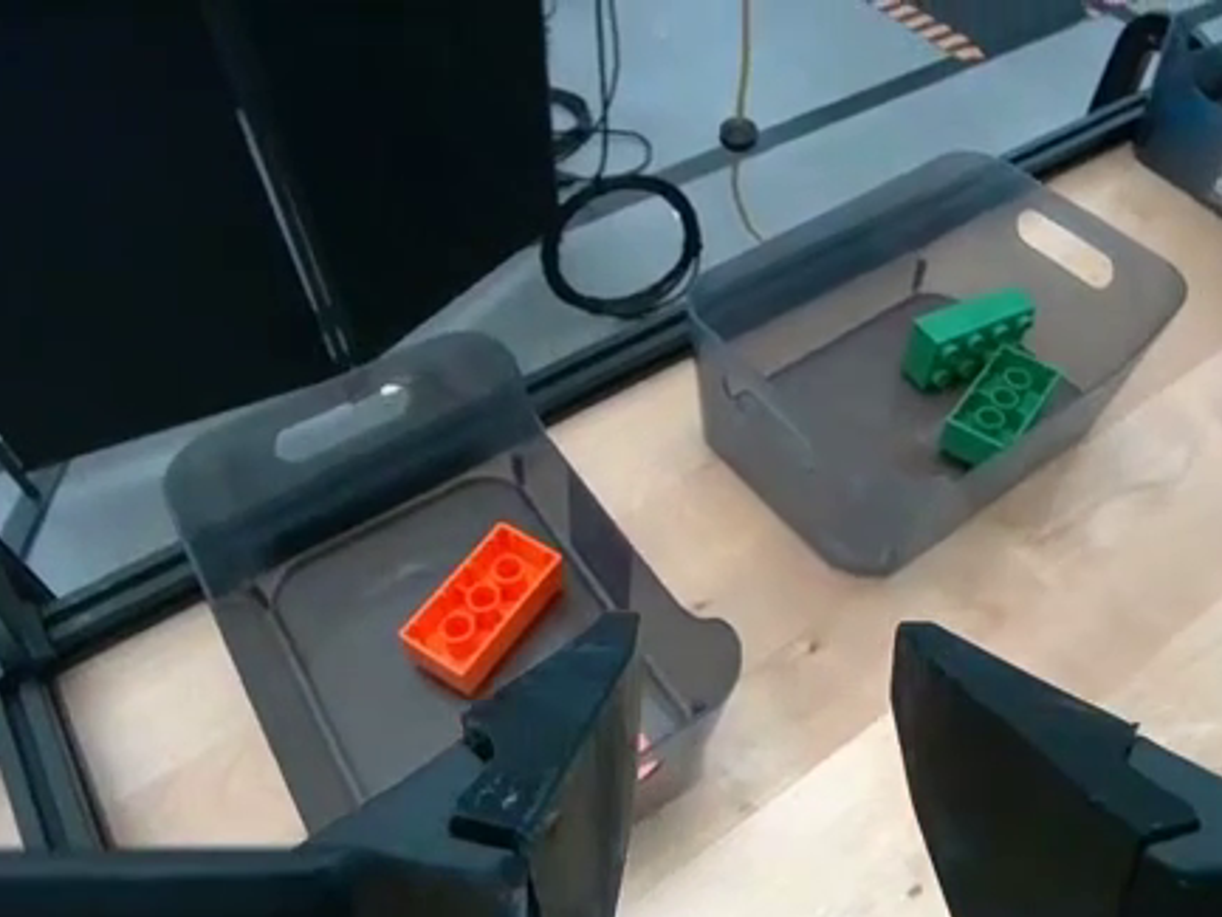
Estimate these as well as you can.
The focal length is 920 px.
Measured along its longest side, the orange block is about 6.9 centimetres.
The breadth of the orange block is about 3.9 centimetres.
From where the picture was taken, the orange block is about 36.9 centimetres away.
